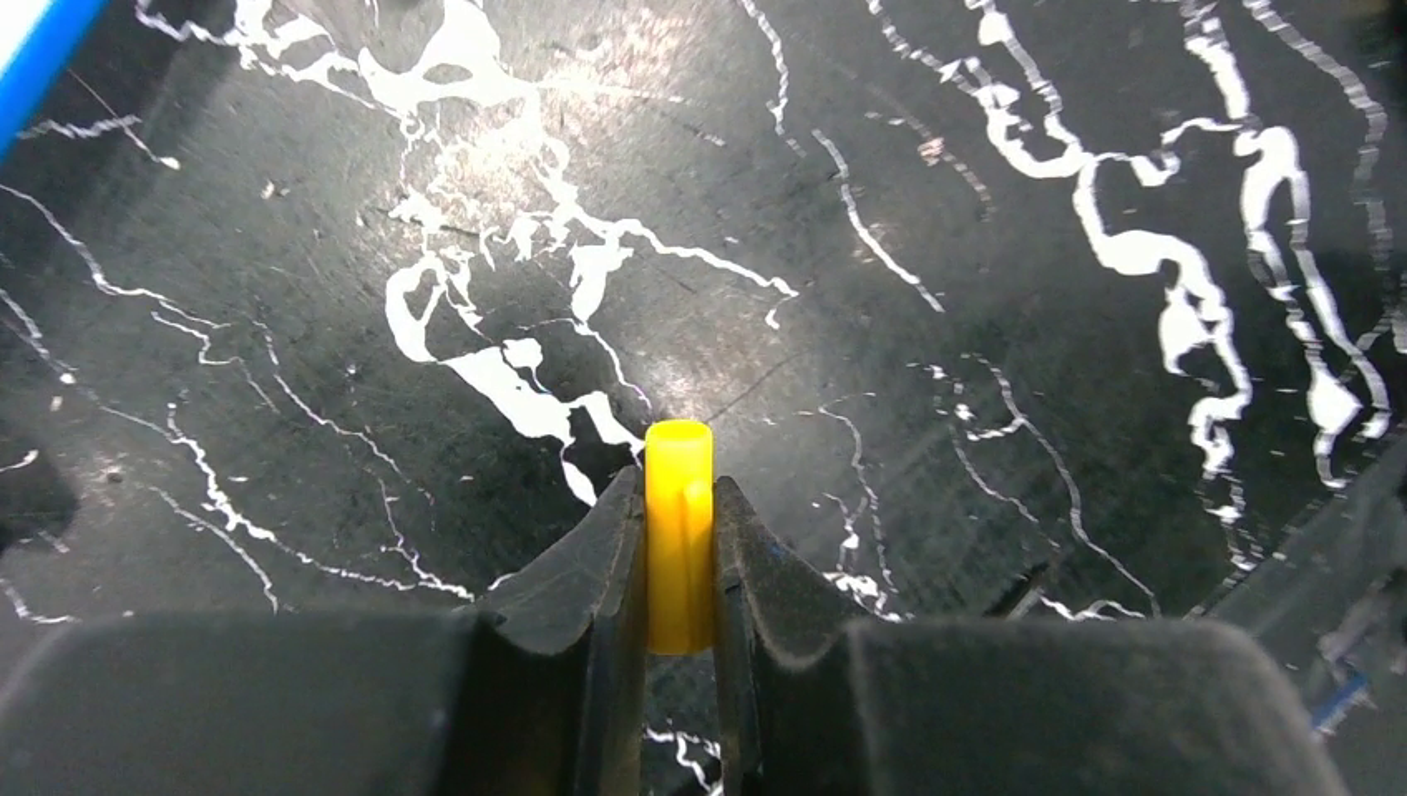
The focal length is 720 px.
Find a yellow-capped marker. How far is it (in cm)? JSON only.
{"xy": [676, 438], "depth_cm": 11.5}
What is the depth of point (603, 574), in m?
0.092
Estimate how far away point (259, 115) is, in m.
0.140
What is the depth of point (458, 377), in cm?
15.7
